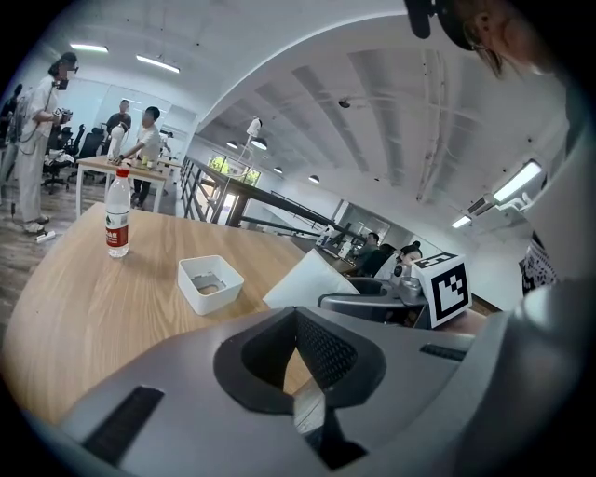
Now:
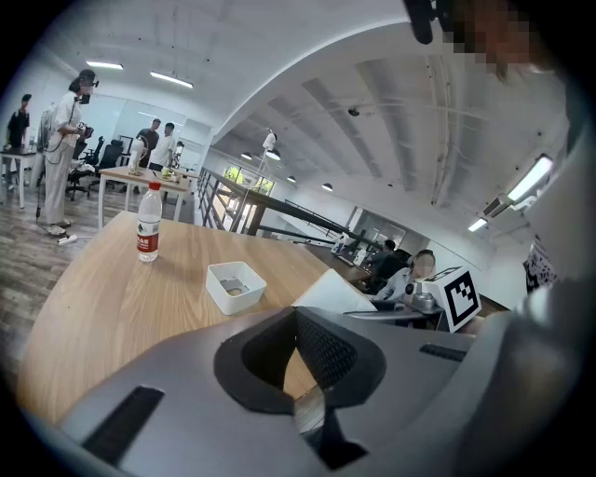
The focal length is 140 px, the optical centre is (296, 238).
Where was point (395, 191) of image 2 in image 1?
[381, 186]
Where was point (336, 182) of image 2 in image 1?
[323, 174]
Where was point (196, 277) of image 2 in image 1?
[169, 273]
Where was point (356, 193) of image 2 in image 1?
[342, 186]
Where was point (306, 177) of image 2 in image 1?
[293, 168]
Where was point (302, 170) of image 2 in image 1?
[289, 161]
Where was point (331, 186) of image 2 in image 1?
[318, 179]
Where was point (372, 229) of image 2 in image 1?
[357, 222]
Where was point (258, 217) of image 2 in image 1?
[240, 208]
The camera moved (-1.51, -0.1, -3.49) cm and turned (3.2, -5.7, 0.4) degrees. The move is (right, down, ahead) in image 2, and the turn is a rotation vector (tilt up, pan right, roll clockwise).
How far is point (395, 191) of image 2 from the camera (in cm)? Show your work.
Match in image 1: (381, 186)
Lens distortion: too large to triangulate
Estimated depth: about 454.8 cm
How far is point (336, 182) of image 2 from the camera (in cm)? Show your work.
Match in image 1: (323, 174)
Lens distortion: small
Corrected for the turn = (323, 174) rotated by (-3.2, 5.7, -0.4) degrees = (337, 182)
Disparity in x = 337 - 336 = 1 px, too small to triangulate
Estimated depth: about 568.2 cm
